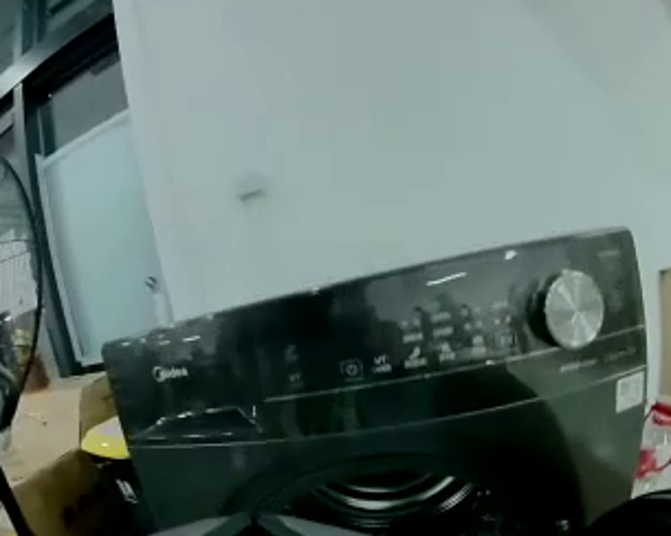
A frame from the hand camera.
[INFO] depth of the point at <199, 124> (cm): 108.4
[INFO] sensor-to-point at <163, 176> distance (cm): 107.9
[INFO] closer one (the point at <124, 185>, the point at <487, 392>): point at <487, 392>
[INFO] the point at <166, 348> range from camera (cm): 30.1
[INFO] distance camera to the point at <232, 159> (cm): 107.5
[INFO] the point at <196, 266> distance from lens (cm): 106.0
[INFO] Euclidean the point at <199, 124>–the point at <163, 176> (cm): 21.8
